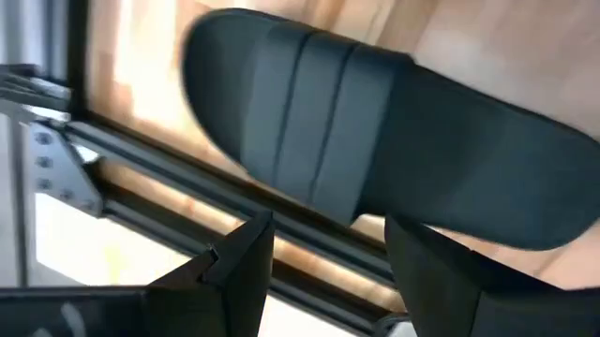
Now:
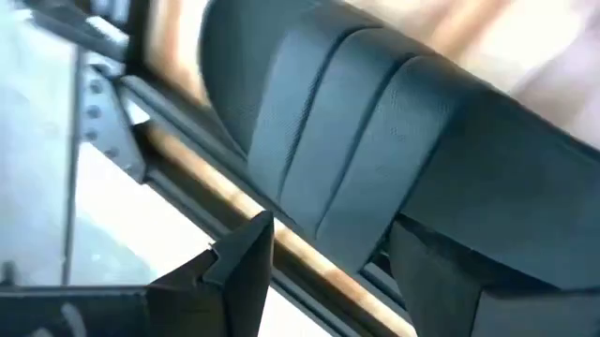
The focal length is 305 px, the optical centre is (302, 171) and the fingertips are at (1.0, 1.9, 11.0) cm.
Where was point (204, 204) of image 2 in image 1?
[168, 223]
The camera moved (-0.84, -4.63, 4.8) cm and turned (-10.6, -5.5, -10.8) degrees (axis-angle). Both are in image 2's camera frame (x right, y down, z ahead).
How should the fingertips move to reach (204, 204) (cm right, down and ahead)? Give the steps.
Match in image 1: (168, 223)
Lens distortion: small
Corrected for the turn = (168, 223) rotated by (10.6, 5.5, 10.8) degrees = (201, 143)
Disparity in y = 143 - 204 = -61 px
Pixels from centre = 143 - 171 = -28 px
Depth = (focal length * move down - pixels from centre * move ahead) / disparity = (305 * (-4.63) - (-28) * 4.8) / (-61) = (-1412.15 - (-134.4)) / (-61) = -1277.75 / (-61) = 20.9 cm
Right of the camera = (x - centre x) * depth / focal length = (204 - 302) * 20.9 / 305 = -6.7 cm
Down from the camera = (y - centre y) * depth / focal length = (204 - 171) * 20.9 / 305 = 2.3 cm
Offset = (right, down, depth) - fingertips = (-6.7, 2.3, 20.9) - (1.0, 1.9, 11.0) = (-7.7, 0.4, 9.9) cm
Between the fingers? no
